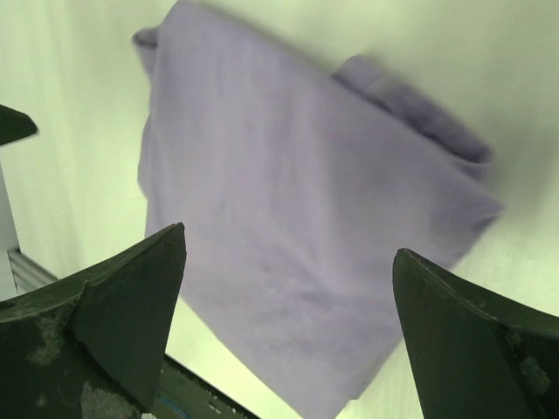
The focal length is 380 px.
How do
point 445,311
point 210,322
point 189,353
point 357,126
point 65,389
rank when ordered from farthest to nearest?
point 189,353, point 210,322, point 357,126, point 445,311, point 65,389

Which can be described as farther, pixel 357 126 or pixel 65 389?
pixel 357 126

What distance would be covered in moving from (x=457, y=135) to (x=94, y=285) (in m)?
0.175

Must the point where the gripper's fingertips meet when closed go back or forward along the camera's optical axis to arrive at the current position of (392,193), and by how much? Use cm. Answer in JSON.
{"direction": "forward", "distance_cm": 5.6}

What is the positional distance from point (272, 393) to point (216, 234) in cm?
15.1

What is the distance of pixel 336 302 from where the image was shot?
0.254 meters

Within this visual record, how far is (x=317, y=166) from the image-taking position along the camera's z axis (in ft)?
0.764

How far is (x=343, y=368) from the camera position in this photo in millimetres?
256

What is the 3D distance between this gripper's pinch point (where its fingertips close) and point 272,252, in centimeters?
13.6

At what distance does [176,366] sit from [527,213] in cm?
39.7

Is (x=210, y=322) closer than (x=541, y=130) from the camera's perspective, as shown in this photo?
No

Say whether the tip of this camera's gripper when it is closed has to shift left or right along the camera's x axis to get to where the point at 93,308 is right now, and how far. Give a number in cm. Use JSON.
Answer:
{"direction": "left", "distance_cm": 4.4}

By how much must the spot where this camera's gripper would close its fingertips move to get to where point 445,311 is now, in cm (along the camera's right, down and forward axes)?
(4.1, 0.9, -5.4)

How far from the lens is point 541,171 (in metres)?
0.169

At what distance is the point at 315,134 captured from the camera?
0.749 feet

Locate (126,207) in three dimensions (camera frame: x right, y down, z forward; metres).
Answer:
(-0.169, -0.002, 0.421)

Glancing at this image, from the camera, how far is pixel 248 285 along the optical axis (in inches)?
12.12

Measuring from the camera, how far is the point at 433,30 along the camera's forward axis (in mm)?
184

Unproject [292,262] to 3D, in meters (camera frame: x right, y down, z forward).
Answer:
(0.009, 0.038, 0.274)

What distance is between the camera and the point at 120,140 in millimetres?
394

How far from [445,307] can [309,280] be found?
0.175m

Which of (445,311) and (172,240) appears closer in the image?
(445,311)

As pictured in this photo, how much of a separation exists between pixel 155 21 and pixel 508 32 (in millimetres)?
267

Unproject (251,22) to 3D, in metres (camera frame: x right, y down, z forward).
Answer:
(-0.019, -0.125, 0.253)

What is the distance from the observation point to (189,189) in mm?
327

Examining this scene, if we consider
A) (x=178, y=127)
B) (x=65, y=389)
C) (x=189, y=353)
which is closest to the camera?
(x=65, y=389)

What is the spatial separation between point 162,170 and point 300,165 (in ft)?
0.508
